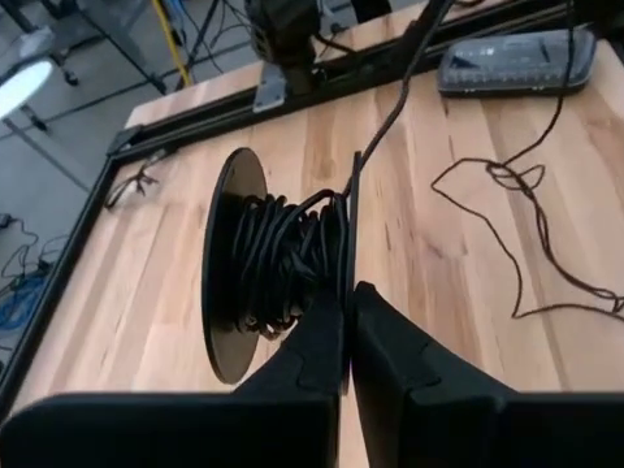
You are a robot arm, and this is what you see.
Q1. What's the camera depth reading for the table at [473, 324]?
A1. 34.6 cm.

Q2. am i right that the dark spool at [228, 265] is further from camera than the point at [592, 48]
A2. No.

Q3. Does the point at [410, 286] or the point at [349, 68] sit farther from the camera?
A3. The point at [349, 68].

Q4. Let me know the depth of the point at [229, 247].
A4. 11.9 cm.

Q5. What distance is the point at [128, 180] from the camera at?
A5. 66.3 cm.

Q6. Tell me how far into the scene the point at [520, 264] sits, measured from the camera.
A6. 36.1 cm.

